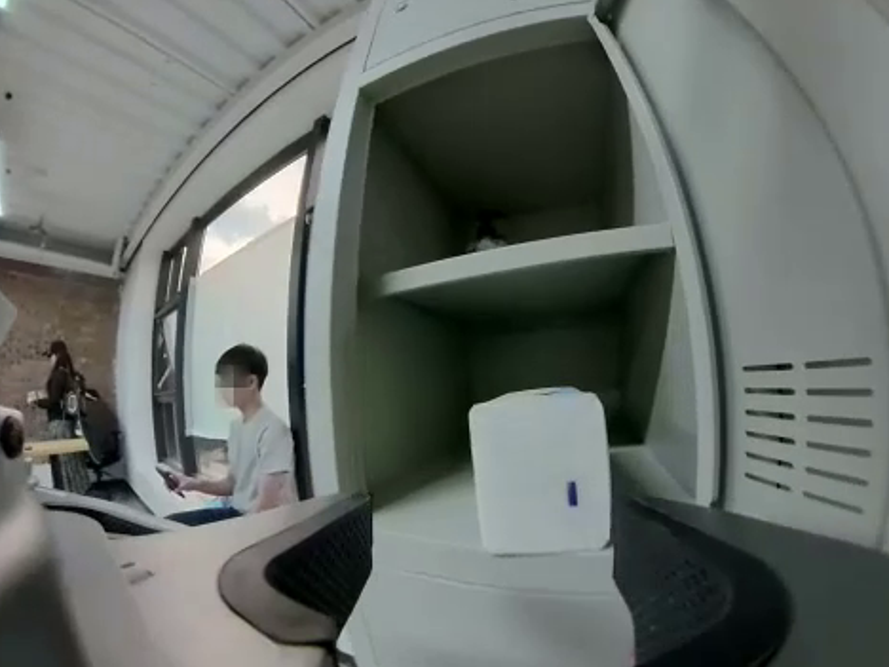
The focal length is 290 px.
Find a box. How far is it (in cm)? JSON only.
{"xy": [542, 474], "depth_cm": 15.1}
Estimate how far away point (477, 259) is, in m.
0.23
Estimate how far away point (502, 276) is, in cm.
23.5
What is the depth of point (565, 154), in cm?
37.0
